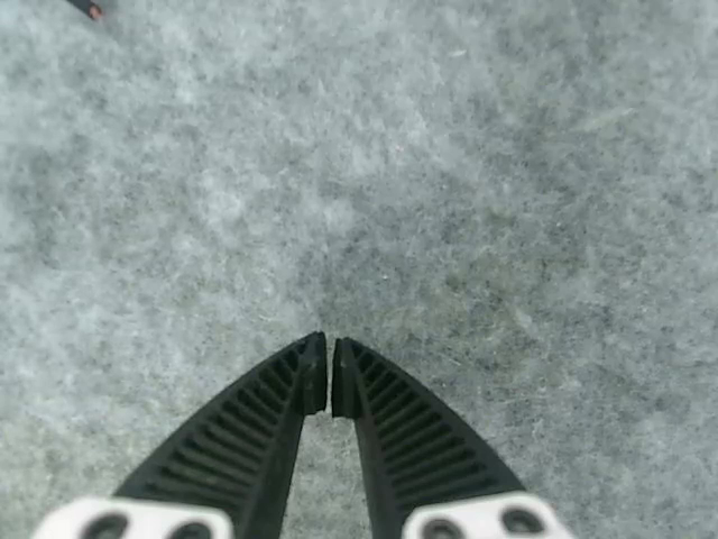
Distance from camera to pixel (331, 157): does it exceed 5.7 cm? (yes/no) yes
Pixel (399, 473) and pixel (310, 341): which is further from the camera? pixel (310, 341)
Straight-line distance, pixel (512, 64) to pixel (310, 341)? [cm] 8.5
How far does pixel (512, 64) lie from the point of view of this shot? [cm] 12.8
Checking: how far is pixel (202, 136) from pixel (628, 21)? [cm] 11.1
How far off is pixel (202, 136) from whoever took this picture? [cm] 12.6
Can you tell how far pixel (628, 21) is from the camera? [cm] 12.9
